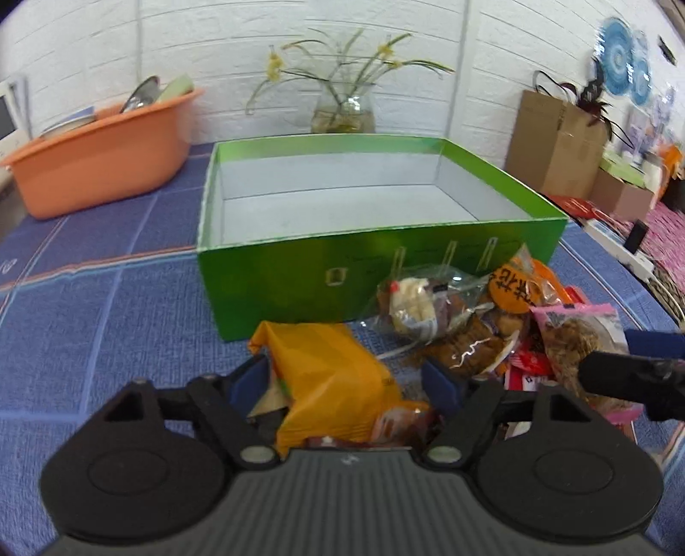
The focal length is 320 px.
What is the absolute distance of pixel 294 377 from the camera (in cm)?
13.1

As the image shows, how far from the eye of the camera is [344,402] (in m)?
0.126

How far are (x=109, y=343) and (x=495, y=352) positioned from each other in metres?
0.250

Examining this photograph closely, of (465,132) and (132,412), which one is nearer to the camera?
(132,412)

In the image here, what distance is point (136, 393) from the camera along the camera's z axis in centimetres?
7.5

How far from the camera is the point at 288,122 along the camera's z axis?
56.2 centimetres

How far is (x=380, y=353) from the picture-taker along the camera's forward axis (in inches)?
7.53

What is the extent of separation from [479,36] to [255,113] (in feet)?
1.729

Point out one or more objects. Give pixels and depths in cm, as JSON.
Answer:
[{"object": "empty green box", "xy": [300, 274], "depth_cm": 17.3}, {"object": "orange basin", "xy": [99, 158], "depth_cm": 26.9}, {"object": "orange packet", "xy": [330, 377], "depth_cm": 13.0}]

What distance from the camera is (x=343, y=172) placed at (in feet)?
1.160

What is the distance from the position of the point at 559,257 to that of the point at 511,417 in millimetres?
296

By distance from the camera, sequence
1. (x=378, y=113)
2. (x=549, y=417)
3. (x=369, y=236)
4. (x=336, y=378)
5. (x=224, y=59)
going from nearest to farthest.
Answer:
(x=549, y=417), (x=336, y=378), (x=369, y=236), (x=224, y=59), (x=378, y=113)

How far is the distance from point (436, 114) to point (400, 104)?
3.64 inches

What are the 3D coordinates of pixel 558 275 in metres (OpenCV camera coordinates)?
(0.210, -0.009, 0.278)

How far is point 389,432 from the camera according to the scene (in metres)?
0.122

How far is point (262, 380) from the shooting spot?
125 mm

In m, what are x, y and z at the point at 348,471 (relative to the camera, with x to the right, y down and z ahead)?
(-0.001, 0.037, 0.055)

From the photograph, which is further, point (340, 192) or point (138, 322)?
point (340, 192)
